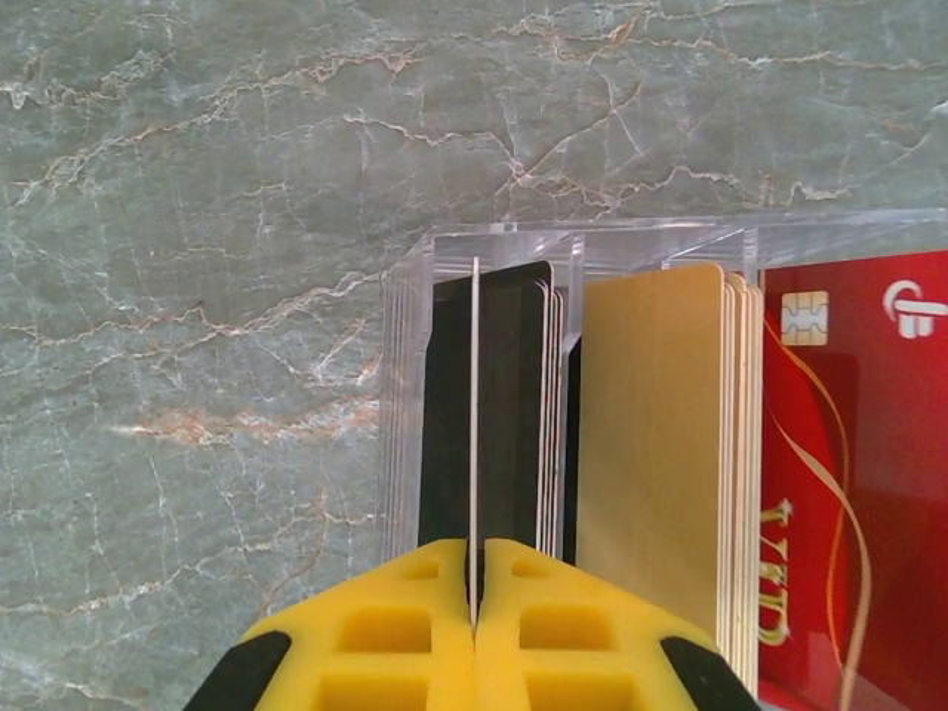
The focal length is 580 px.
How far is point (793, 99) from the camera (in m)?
0.171
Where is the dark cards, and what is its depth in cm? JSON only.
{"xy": [511, 402], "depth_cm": 12.6}
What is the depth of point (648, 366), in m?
0.120
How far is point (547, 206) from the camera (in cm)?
17.5
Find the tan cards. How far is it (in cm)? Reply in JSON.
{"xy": [652, 430], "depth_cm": 11.8}
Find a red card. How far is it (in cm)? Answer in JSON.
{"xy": [852, 474], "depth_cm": 10.9}
